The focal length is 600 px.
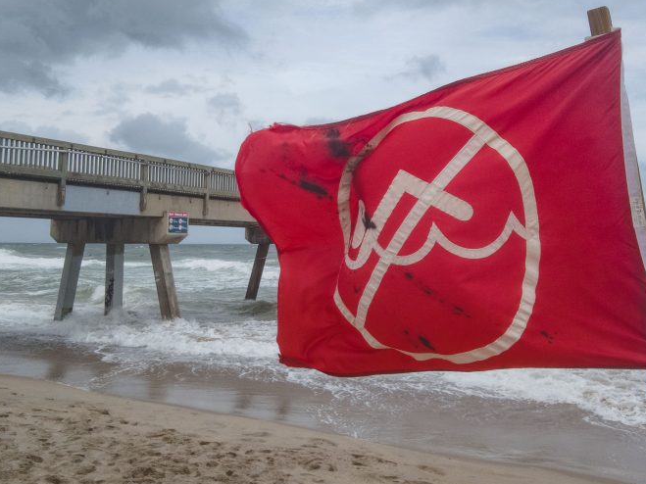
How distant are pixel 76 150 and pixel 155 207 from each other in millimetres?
2820

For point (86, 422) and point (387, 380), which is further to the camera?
point (387, 380)

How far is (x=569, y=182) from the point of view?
2.77m

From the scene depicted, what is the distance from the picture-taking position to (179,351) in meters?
13.5

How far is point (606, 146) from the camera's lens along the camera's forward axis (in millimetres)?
2704

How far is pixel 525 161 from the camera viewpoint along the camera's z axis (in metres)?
2.90

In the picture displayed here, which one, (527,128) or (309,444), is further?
(309,444)

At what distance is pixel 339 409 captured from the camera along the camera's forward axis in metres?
8.41

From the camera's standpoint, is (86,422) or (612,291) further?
(86,422)

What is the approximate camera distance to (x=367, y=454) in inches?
241

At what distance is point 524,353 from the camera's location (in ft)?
9.42

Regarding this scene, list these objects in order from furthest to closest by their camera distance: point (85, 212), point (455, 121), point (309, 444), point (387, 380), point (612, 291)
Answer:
point (85, 212) > point (387, 380) > point (309, 444) > point (455, 121) > point (612, 291)

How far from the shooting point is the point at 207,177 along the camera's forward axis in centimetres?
1835

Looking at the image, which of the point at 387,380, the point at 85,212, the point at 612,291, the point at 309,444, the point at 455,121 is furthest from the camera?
the point at 85,212

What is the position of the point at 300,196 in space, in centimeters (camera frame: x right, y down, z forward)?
(-14, -29, 376)

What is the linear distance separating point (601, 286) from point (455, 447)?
4.60 meters

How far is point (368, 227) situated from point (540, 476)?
12.1 feet

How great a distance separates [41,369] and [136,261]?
152 feet

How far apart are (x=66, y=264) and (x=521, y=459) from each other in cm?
1493

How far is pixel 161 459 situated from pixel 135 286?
91.7ft

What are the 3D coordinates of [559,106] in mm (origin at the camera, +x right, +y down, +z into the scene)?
(1133, -652, 2807)

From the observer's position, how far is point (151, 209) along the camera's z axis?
1672cm

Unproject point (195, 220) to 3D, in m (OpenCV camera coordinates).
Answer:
(-3.89, -0.67, 18.42)
